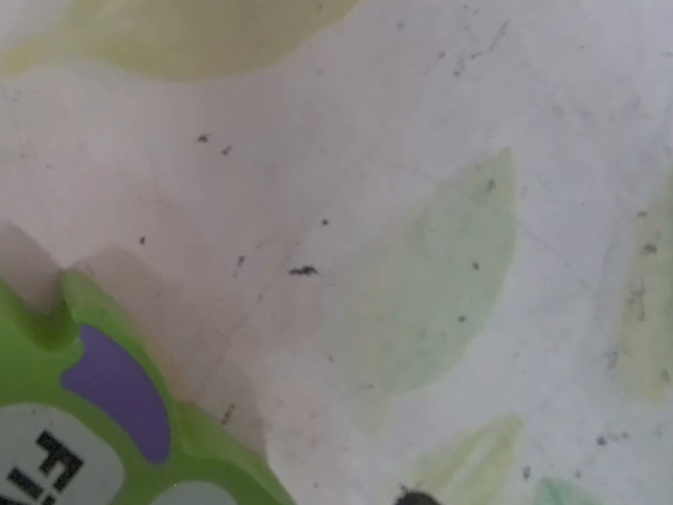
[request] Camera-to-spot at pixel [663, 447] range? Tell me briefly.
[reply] Estimated at 6.8in.
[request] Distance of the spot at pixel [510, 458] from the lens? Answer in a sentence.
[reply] It's 6.1in away.
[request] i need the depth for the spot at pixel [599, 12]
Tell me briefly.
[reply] Roughly 5.7in from the viewpoint.
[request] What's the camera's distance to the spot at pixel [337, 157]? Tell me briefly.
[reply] About 4.9in.
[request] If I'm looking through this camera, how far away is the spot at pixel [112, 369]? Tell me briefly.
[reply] 3.7in from the camera.
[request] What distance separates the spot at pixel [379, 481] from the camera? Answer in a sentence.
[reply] The spot at pixel [379, 481] sits about 5.6in away.
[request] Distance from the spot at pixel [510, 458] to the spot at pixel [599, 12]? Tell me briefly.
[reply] Around 3.2in, point to point.
